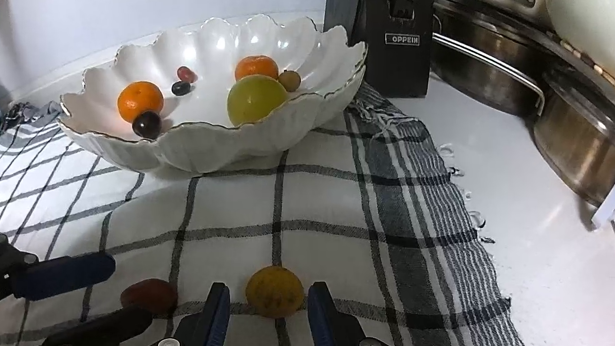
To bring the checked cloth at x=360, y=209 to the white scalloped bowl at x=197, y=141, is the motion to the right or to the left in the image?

left

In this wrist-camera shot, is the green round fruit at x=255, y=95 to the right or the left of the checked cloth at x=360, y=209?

left

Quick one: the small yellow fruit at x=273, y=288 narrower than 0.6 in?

no

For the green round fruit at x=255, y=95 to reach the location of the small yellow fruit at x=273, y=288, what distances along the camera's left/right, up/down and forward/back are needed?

0.5 in right, 4.7 in down, 2.7 in back

